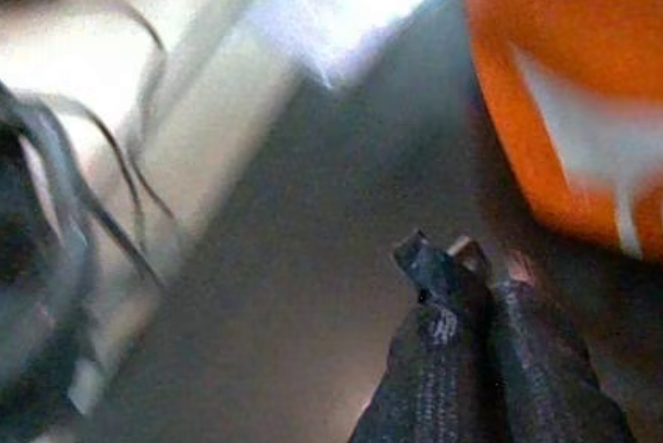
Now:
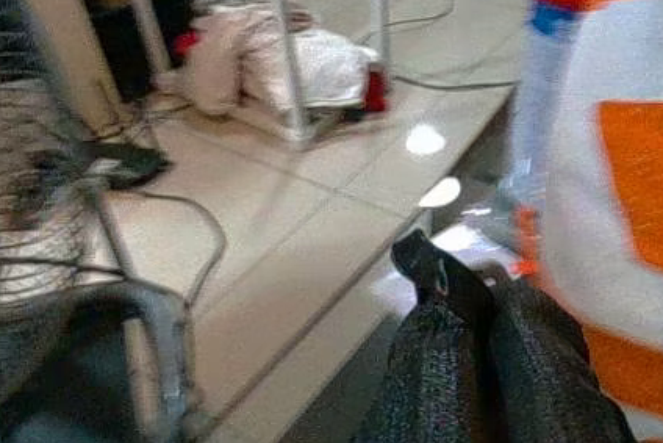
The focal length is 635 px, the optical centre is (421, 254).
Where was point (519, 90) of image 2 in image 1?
out of view
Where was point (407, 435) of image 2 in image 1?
on the gripper
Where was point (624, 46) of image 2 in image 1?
out of view
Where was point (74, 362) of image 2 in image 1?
out of view
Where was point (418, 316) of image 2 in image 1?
on the gripper
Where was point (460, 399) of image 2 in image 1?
on the gripper
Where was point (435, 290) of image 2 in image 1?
on the gripper
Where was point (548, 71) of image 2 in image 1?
out of view
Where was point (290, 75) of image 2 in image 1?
out of view
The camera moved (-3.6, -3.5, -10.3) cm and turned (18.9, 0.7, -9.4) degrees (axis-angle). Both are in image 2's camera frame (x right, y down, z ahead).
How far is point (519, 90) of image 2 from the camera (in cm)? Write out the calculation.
Match in image 1: out of view, so can't triangulate
Depth ≈ 35.5 cm
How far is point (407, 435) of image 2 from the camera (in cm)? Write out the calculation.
Match in image 1: it moves with the camera, so can't triangulate
Depth ≈ 6.4 cm
